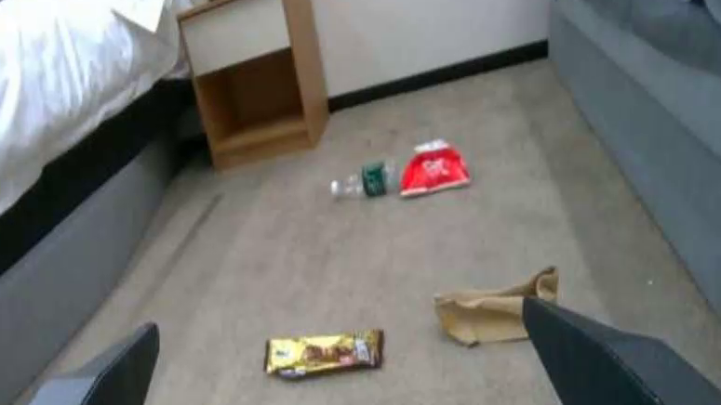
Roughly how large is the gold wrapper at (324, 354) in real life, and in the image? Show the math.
Physical size ≈ 20.3 cm
Edge pixels: (265, 360), (382, 349)
Size in pixels = √((382 − 265)² + (360 − 349)²) = 118 px
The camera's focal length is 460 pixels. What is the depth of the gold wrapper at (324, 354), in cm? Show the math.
Distance from the camera = focal length × physical size / size in pixels = 460 × 20.3 / 118 = 79.1 cm
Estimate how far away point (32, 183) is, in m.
1.018
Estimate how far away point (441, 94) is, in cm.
166.3
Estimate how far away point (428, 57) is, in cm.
172.8
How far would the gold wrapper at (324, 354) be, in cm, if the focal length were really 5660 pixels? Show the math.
Distance from the camera = focal length × physical size / size in pixels = 5660 × 20.3 / 118 = 973.7 cm
